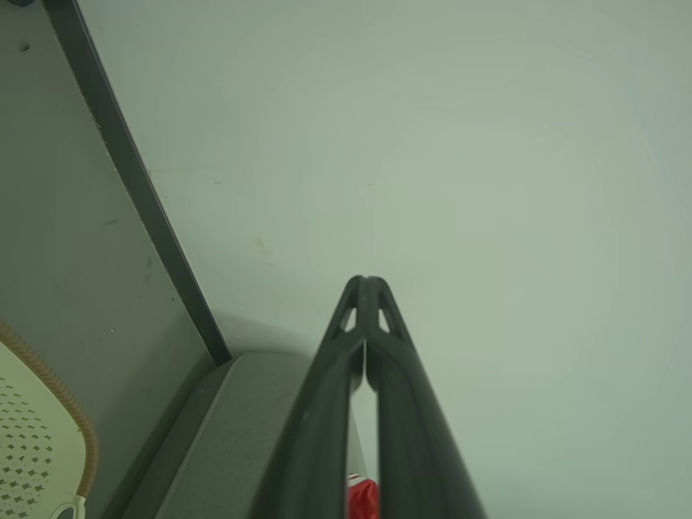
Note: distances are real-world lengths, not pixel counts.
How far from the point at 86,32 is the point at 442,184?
0.511 meters

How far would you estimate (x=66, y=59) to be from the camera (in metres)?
0.488

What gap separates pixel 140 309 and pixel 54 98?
362 millimetres

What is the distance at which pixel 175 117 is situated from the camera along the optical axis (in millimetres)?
516

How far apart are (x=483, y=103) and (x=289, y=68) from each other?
0.243 meters

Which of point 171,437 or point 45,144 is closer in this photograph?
point 45,144

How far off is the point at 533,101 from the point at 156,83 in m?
0.489

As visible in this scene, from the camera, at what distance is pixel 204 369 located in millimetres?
760

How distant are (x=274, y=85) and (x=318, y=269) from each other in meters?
0.277

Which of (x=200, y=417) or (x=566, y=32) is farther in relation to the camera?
(x=200, y=417)

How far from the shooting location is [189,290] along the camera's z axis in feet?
2.183

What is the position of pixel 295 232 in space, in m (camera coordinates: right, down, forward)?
(-0.081, -0.043, 0.569)

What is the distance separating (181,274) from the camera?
2.120 ft

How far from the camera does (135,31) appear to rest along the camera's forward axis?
1.525 ft

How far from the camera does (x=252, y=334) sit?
70.8 centimetres

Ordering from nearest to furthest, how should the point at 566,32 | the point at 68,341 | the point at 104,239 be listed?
1. the point at 566,32
2. the point at 68,341
3. the point at 104,239

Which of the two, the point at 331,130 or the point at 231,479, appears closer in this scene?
the point at 331,130

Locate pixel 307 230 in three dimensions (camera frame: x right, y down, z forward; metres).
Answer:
(-0.060, -0.046, 0.559)

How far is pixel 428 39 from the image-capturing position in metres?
0.385

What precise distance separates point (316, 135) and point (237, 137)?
12.4 centimetres

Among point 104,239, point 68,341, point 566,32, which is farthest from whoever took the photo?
point 104,239

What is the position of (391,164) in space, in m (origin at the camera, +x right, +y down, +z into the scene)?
(0.061, -0.126, 0.469)

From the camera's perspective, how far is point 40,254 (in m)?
0.490
